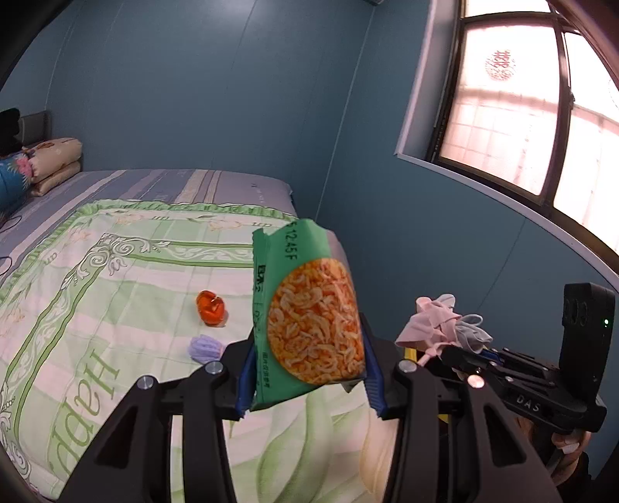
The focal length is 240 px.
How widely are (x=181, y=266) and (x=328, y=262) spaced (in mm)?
535

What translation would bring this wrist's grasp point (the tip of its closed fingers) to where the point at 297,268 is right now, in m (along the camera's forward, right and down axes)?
(-0.050, -0.004, -0.033)

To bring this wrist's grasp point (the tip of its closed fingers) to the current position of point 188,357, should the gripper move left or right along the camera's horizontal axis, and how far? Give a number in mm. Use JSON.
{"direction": "left", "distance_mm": 194}

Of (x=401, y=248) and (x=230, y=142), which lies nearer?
(x=401, y=248)

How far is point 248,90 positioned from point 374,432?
5.976ft

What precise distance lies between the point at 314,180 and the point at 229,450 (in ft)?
5.797

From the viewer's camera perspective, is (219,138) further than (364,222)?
Yes

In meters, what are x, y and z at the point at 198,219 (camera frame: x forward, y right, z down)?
(0.709, -0.364, -0.143)

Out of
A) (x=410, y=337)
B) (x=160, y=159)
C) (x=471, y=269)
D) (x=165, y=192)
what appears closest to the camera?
(x=410, y=337)

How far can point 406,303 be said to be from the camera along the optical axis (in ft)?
2.741

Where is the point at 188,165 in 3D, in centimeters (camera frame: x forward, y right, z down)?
(146.9, -88.8, -70.9)

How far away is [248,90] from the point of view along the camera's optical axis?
1277mm

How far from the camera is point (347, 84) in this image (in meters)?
1.363

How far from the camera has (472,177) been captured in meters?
0.714

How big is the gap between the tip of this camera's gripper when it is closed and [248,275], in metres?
0.425

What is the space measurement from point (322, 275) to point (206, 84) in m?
1.795

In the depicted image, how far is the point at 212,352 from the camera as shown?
31.2cm

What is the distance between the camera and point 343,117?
59.43 inches

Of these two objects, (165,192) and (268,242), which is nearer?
(268,242)

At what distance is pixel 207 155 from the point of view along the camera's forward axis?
4.814 ft

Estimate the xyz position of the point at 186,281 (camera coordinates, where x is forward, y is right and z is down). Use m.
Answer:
(0.475, -0.272, 0.041)

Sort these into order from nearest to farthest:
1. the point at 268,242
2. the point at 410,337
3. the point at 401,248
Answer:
the point at 268,242 → the point at 410,337 → the point at 401,248

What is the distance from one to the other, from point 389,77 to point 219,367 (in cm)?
144.3

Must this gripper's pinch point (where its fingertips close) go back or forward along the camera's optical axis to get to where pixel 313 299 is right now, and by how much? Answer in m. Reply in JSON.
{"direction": "back", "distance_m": 0.053}

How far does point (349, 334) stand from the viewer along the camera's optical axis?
0.078 m

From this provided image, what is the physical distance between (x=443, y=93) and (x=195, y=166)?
5.371ft

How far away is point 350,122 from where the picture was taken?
1402 millimetres
